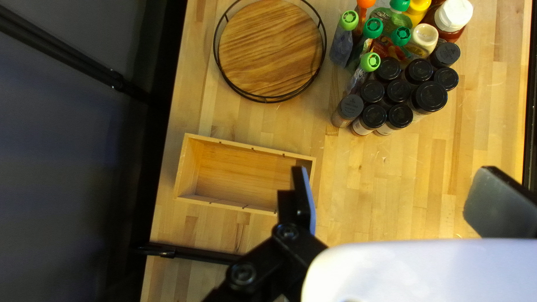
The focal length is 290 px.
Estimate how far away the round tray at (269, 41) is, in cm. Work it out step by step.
True span ≈ 24.8 cm
Edge pixels: (213, 51), (325, 51)
Span in pixels = 325 − 213 = 112 px
Depth = focal length × true span / span in pixels = 290 × 24.8 / 112 = 64.2 cm
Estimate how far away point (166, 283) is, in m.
0.636
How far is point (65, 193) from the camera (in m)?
0.588
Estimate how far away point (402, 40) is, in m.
0.505
